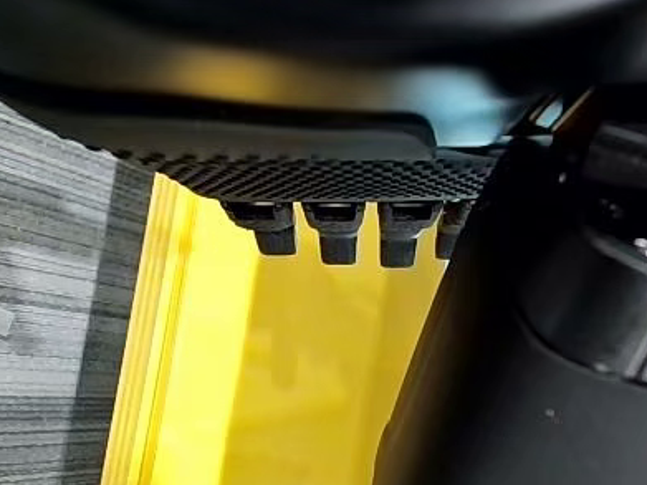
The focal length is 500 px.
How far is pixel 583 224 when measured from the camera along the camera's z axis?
0.059 m

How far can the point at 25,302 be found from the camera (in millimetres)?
594

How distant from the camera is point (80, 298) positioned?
0.636m

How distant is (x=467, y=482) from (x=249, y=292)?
18.32 inches

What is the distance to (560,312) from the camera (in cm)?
6.1

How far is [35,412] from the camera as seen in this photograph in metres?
0.606

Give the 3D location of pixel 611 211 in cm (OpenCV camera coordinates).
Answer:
(3.6, -0.4, 6.0)

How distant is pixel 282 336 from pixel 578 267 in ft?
1.714

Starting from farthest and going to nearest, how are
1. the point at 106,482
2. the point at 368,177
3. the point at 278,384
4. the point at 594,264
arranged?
the point at 278,384, the point at 106,482, the point at 368,177, the point at 594,264

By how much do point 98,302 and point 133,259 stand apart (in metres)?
0.068

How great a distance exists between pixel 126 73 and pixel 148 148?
0.017m

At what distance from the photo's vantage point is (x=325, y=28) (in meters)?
0.053

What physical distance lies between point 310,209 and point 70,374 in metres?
0.616

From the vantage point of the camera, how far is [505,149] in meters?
0.070

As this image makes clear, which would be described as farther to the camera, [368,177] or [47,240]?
[47,240]

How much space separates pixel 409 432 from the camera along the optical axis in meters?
0.086

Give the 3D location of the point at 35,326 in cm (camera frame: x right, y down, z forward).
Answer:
(-32.5, 9.9, 60.2)

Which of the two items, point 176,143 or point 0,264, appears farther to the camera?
point 0,264

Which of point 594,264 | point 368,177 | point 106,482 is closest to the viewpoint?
point 594,264

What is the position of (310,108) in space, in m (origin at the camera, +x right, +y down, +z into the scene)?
(-0.001, -0.016, 0.063)

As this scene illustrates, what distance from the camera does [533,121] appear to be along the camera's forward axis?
65mm

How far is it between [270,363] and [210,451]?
10.7cm

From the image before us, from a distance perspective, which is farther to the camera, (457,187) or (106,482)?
(106,482)
